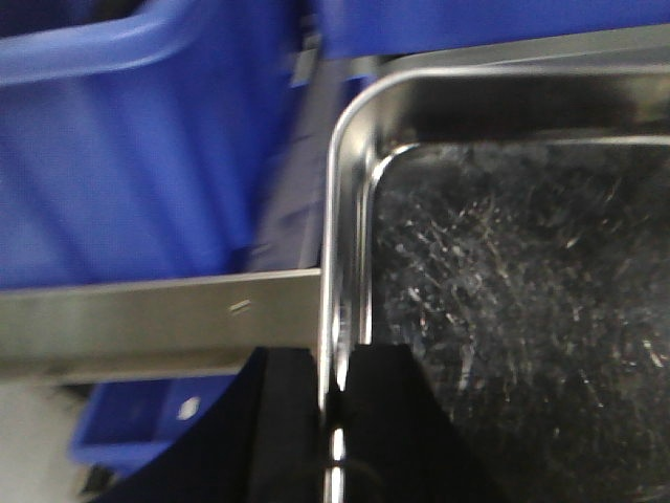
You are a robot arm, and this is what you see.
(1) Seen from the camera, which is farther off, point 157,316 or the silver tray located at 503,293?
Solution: point 157,316
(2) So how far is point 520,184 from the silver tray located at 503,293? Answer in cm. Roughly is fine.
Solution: 4 centimeters
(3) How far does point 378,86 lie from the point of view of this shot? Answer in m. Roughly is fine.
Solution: 0.19 meters
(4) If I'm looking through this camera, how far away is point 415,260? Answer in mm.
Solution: 180 millimeters
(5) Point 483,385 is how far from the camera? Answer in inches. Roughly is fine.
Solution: 6 inches
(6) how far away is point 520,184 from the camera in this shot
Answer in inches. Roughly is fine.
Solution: 8 inches
